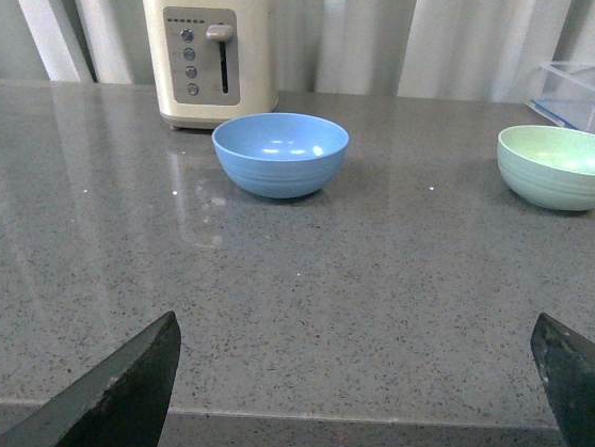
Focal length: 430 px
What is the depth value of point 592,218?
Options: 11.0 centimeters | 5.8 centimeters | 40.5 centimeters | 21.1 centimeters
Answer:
40.5 centimeters
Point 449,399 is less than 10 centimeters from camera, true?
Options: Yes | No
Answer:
No
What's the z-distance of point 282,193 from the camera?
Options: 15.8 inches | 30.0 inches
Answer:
15.8 inches
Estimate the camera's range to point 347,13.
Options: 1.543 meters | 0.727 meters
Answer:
0.727 meters
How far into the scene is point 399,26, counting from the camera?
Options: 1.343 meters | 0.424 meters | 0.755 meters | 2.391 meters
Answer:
0.755 meters
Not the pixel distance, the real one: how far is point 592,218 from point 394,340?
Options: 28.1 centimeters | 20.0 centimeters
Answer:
28.1 centimeters
